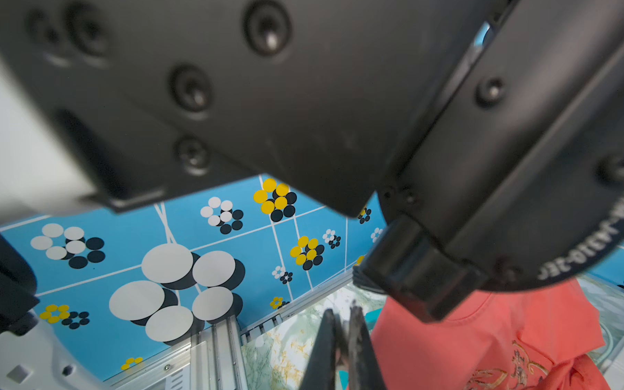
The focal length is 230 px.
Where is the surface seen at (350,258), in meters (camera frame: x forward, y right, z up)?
(0.690, 0.120, -0.178)

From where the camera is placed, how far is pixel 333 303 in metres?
0.549

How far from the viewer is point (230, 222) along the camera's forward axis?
19.74 inches

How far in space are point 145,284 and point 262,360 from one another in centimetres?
26.3

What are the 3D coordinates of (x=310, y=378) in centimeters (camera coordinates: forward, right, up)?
(6.1, 0.0, -4.5)

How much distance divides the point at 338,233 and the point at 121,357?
0.508 m

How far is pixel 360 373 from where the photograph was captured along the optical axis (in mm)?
62

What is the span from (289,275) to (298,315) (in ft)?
0.320

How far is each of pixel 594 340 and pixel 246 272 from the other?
0.571 m

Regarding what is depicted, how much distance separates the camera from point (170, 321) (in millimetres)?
515

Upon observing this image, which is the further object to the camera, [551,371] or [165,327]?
[165,327]

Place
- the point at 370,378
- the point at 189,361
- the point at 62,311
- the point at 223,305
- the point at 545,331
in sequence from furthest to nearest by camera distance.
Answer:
the point at 223,305
the point at 189,361
the point at 62,311
the point at 545,331
the point at 370,378

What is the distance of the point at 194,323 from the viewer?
0.541m

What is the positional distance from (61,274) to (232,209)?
0.267m

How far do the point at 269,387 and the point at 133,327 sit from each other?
28.9cm

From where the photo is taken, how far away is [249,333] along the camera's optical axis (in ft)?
1.844

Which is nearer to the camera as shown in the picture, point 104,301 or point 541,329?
point 541,329

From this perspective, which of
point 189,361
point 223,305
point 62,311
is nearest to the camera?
point 62,311

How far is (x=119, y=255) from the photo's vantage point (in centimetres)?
43.6

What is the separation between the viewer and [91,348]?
467 millimetres

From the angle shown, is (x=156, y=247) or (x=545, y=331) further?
(x=156, y=247)

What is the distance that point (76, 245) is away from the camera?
1.335 feet

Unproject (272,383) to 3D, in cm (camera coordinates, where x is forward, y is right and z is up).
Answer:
(42.8, -6.8, -31.4)
